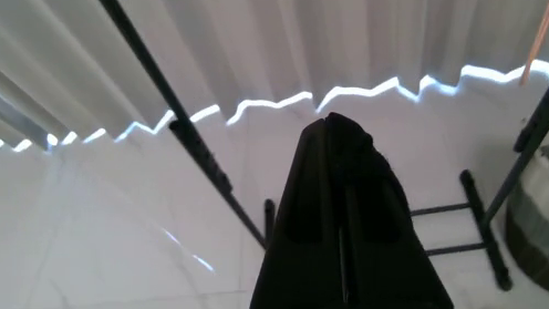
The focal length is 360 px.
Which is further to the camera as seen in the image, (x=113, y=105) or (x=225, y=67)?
(x=113, y=105)

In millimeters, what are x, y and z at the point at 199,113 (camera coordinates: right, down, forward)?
(-332, -187, 1643)

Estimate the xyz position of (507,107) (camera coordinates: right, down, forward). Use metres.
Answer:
(0.931, -0.185, 1.364)

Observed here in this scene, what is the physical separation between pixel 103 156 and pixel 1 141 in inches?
21.79

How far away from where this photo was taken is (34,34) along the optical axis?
1245 mm

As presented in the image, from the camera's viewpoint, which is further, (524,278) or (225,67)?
(225,67)

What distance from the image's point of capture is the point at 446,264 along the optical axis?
1123 millimetres

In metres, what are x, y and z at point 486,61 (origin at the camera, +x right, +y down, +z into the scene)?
(0.858, -0.376, 1.380)

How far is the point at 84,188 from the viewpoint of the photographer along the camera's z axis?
1580 millimetres

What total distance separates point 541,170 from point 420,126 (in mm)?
644

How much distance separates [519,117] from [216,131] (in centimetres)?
123.5

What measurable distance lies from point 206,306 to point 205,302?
12 mm

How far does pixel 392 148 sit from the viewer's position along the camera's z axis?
54.53 inches

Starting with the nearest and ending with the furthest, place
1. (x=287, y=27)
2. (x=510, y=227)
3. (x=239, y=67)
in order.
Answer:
1. (x=510, y=227)
2. (x=287, y=27)
3. (x=239, y=67)

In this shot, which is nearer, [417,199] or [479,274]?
[479,274]

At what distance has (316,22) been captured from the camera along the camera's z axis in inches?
47.30

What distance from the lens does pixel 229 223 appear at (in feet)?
4.467

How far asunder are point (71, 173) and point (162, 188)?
45.9 centimetres

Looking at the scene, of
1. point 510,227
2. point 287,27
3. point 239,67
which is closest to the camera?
point 510,227

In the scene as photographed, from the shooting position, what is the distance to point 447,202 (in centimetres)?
123.1

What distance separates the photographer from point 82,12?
1.171 m

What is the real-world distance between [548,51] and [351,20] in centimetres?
81.1

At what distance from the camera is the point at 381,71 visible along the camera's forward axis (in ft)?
4.608
